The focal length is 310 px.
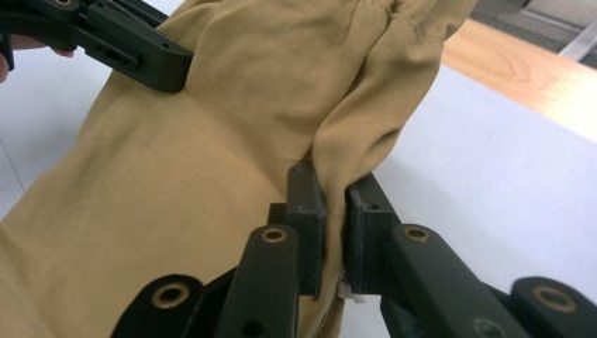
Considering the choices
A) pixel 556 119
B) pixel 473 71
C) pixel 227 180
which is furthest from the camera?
pixel 473 71

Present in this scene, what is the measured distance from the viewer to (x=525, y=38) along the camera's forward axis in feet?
3.901

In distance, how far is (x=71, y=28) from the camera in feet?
0.408

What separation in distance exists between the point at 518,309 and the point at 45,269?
0.471ft

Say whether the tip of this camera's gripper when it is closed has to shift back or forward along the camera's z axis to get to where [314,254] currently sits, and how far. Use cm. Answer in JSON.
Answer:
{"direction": "back", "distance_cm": 3.8}

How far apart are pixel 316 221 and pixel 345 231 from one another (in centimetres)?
1.3

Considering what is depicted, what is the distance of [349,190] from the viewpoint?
0.083 m

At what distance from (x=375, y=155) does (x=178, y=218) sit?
0.232 feet

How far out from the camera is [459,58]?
11.08 inches

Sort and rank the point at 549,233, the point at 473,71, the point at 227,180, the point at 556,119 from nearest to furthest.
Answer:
the point at 227,180 < the point at 549,233 < the point at 556,119 < the point at 473,71

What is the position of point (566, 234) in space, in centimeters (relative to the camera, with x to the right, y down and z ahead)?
(15.2, 3.7, 17.2)

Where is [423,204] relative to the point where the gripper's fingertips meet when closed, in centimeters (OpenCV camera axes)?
(6.8, 1.6, 7.6)

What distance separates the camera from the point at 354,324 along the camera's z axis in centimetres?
15.7

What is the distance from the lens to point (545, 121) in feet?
0.698

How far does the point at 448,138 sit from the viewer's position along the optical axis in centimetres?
21.2

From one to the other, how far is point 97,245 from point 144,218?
0.064 ft

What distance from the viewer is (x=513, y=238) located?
0.173 metres

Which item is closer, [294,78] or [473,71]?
[294,78]

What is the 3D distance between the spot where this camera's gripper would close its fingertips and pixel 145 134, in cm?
7.3

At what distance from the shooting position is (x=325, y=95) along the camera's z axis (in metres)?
0.094

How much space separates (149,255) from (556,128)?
0.259 metres

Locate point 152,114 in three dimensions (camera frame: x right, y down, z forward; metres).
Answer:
(-0.059, -0.022, 0.124)

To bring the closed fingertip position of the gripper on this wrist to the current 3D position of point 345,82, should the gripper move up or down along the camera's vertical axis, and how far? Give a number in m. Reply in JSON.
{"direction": "up", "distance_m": 0.032}

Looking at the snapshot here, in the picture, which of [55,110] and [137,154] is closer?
[137,154]

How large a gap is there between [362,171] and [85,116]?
0.262 meters

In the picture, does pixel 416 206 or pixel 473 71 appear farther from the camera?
pixel 473 71

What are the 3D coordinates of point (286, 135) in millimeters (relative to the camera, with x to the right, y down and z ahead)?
(-4, -11, 102)
